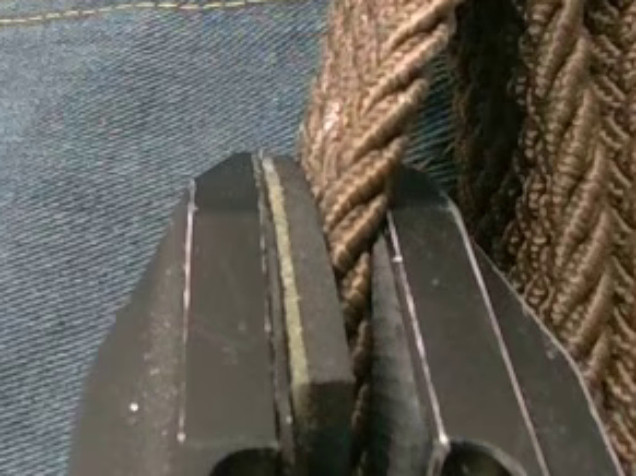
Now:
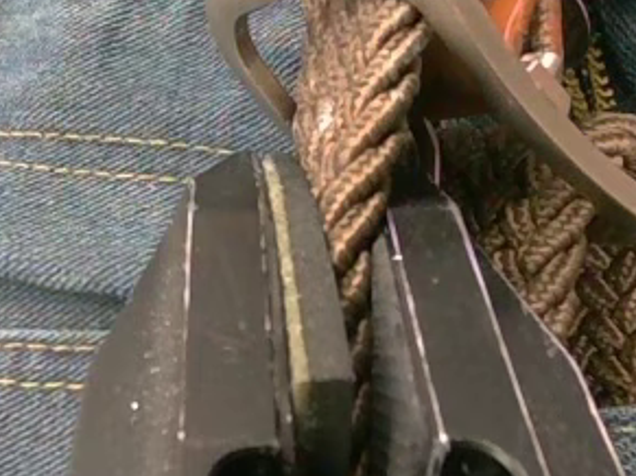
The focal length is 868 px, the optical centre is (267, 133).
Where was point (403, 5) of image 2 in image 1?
moved
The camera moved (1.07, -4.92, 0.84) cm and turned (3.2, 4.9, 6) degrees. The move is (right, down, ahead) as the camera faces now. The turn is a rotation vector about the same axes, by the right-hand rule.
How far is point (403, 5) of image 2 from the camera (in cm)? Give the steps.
Match in image 1: it moved, so can't triangulate
Depth ≈ 7.7 cm
